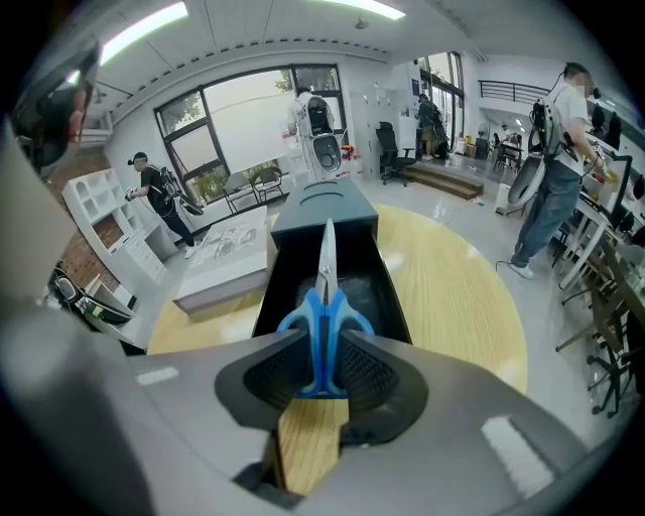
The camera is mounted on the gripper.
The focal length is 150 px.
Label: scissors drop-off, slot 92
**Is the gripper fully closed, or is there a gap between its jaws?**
The gripper is partly open, with a gap between its jaws.

**Point (x=262, y=121) closer than 1 m to the lens? Yes or no?**
No

**please estimate depth for point (x=258, y=142)
(in metres) Number only.**
2.30

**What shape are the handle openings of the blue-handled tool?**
The handle openings are rounded loops.

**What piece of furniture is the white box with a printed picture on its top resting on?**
The white box is resting on a wooden table.

**How far from the camera would you say the spot @ (x=227, y=265) is (metres)? Number only.**
0.20

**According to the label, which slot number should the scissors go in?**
The scissors should go in slot 92.

